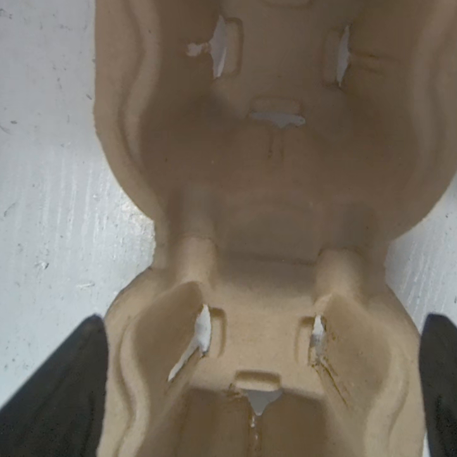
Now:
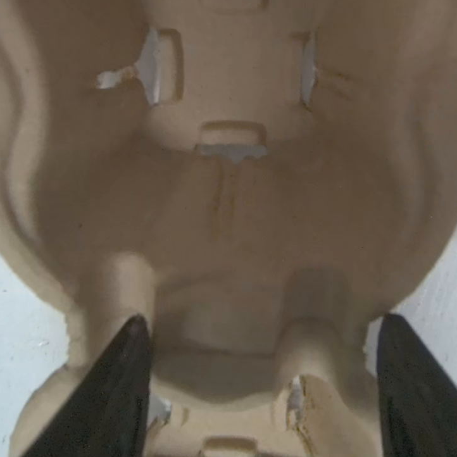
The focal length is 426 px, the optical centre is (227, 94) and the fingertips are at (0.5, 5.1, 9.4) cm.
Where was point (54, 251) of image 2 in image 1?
[150, 174]
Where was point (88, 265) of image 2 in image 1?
[174, 188]
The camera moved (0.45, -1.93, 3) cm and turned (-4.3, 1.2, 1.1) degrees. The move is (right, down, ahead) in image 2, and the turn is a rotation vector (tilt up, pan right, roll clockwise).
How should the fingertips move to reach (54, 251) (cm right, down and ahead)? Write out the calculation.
Match in image 1: (150, 174)
Lens distortion: small
With the camera's turn undone = (150, 174) rotated by (4.3, -1.2, -1.1) degrees = (143, 143)
Disparity in y = 143 - 251 = -108 px
Pixels from centre = 143 - 94 = 49 px
Depth = (focal length · move down - pixels from centre · move ahead) / disparity = (426 · (-1.93) - 49 · 3) / (-108) = (-822.18 - 147) / (-108) = -969.18 / (-108) = 9.0 cm
Right of the camera ≈ -3.7 cm
Down from the camera ≈ 3.1 cm
Offset = (right, down, depth) - fingertips = (-3.7, 3.1, 9.0) - (0.5, 5.1, 9.4) = (-4.2, -2.0, -0.4) cm
If I closed now, would that point be between the fingertips? no
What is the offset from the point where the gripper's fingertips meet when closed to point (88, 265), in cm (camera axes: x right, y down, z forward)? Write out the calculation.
Match in image 1: (174, 188)
Lens distortion: small
With the camera's turn undone = (174, 188) rotated by (4.3, -1.2, -1.1) degrees = (167, 156)
Disparity in y = 156 - 265 = -109 px
Pixels from centre = 156 - 94 = 62 px
Depth = (focal length · move down - pixels from centre · move ahead) / disparity = (426 · (-1.93) - 62 · 3) / (-109) = (-822.18 - 186) / (-109) = -1008.18 / (-109) = 9.2 cm
Right of the camera ≈ -3.0 cm
Down from the camera ≈ 3.5 cm
Offset = (right, down, depth) - fingertips = (-3.0, 3.5, 9.2) - (0.5, 5.1, 9.4) = (-3.5, -1.6, -0.2) cm
If I closed now, would that point be between the fingertips? maybe
